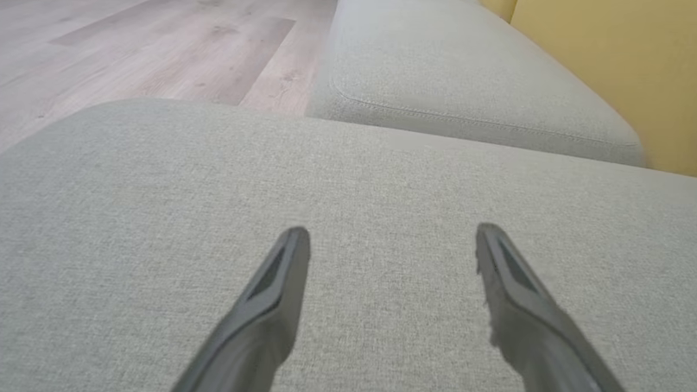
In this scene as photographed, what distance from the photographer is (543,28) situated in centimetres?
122.1

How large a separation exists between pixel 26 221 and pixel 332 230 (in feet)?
0.62

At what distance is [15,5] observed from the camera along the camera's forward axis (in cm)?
189.4

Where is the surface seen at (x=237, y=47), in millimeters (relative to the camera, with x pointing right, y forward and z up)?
(-462, 1815, 624)

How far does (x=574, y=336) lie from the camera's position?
6.9cm

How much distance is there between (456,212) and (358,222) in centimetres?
7.8

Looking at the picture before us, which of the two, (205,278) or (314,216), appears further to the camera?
(314,216)

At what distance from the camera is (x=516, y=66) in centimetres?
77.7

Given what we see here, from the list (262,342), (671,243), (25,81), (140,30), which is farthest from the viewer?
(140,30)

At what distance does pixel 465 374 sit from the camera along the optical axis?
0.681ft

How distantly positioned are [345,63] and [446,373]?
1.958 feet

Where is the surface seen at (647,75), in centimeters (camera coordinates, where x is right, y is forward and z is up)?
(56.0, 73.3, 22.8)

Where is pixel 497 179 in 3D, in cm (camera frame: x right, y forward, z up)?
(13.7, 37.6, 1.6)

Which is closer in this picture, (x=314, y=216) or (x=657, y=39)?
(x=314, y=216)

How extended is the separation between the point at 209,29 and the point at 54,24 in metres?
0.58

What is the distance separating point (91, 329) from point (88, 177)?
0.480 ft

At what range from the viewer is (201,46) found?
5.796ft

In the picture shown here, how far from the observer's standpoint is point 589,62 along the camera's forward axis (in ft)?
3.06

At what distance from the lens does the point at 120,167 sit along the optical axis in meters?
0.34

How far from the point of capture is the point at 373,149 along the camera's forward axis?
1.316 feet

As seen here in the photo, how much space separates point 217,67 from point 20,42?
66.8cm

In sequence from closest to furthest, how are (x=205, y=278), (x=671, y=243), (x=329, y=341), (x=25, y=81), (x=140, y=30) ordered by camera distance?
(x=329, y=341) < (x=205, y=278) < (x=671, y=243) < (x=25, y=81) < (x=140, y=30)

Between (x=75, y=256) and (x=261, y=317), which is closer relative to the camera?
(x=261, y=317)
